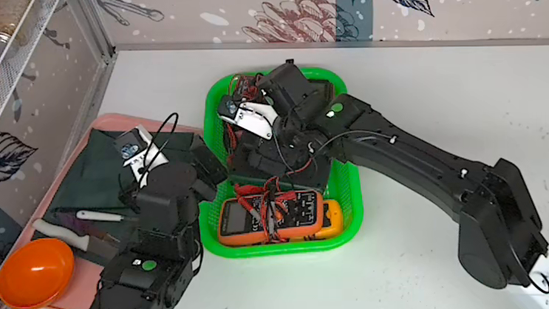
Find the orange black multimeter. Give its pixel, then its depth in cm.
(277, 215), 86.4 cm
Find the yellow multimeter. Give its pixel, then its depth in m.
(332, 227), 0.896 m
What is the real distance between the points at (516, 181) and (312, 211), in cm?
36.4
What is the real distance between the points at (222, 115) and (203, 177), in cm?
12.3
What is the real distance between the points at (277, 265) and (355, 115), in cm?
34.7
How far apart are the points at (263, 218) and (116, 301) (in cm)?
32.5
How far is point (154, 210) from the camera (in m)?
0.602
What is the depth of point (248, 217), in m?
0.881
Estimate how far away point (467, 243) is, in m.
0.596
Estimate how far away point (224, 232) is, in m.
0.874
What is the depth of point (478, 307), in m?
0.859
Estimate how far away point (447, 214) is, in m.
0.631
